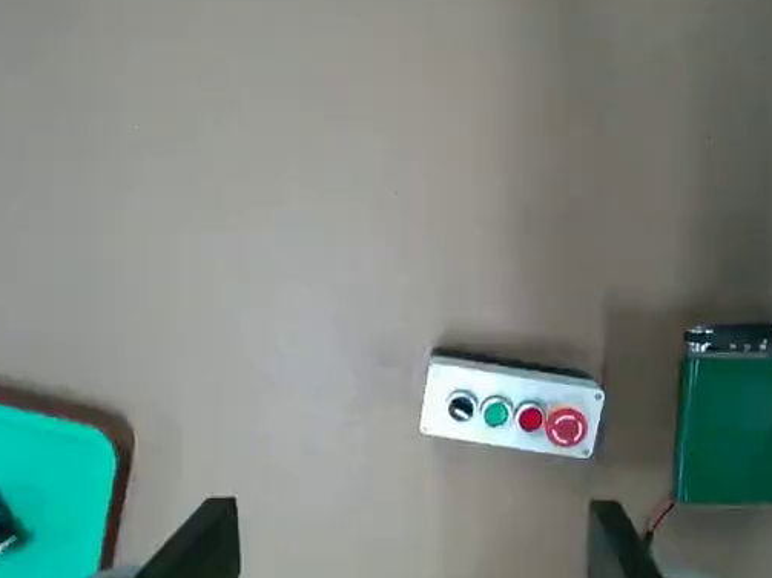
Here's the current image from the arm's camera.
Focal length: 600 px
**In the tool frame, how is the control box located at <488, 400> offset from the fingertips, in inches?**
right by 1.5, down by 3.1, forward by 15.7

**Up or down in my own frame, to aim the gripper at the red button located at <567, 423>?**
down

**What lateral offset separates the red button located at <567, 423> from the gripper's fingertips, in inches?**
right by 4.4

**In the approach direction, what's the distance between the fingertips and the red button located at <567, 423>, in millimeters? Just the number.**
388

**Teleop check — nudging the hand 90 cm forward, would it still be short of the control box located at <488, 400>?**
no

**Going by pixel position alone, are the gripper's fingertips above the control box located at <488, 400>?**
no

